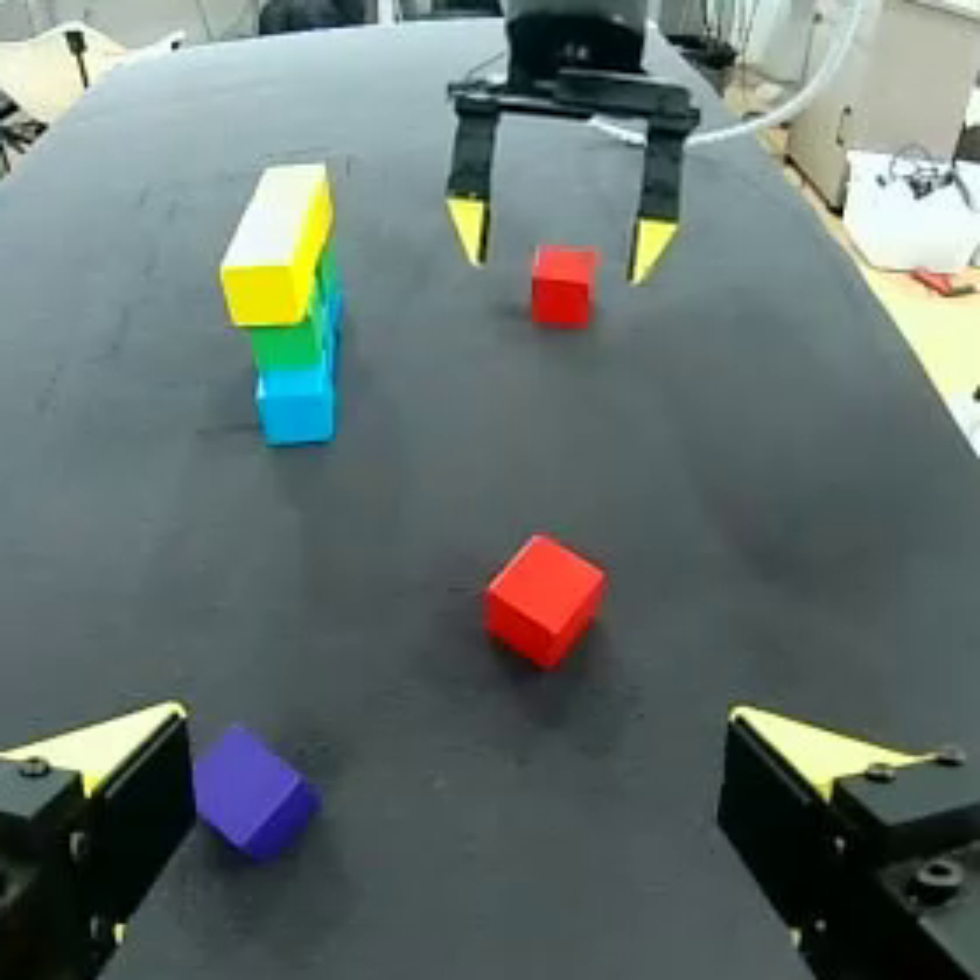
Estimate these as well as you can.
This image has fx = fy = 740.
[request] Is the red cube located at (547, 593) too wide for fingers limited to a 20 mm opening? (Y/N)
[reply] Y
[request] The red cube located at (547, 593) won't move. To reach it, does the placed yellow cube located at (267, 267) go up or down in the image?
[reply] down
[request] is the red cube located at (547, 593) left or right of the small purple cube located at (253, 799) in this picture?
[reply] right
